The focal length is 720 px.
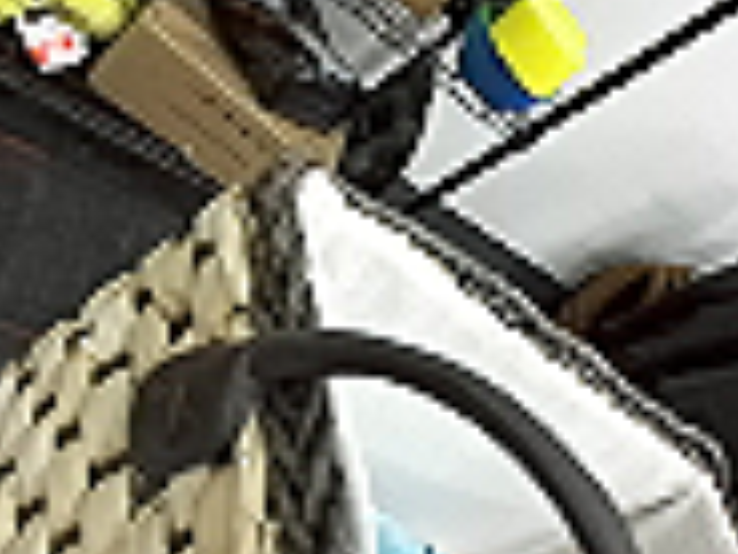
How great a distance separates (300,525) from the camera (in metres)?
0.147

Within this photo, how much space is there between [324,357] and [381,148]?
104.5cm

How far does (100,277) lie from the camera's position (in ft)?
3.812

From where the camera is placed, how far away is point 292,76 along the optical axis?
3.325ft

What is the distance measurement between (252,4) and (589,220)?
111.8cm

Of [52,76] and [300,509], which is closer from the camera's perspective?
[300,509]

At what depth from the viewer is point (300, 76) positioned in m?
1.020

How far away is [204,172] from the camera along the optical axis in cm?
113.3

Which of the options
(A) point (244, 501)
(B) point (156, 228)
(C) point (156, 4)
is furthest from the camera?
(B) point (156, 228)

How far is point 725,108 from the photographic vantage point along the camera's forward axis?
1518 mm

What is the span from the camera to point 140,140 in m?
1.073

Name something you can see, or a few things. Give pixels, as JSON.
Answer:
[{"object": "dark curved handle", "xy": [509, 413]}, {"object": "rectangular beige woven basket", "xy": [100, 485]}]

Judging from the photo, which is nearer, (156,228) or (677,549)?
(677,549)

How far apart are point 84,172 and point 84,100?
7.31 inches

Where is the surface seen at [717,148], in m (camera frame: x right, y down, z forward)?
(0.826, -0.306, 1.626)

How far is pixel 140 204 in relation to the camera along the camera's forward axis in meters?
1.279

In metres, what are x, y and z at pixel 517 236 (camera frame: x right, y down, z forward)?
(0.403, -0.108, 1.922)

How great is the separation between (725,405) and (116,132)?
48.79 inches
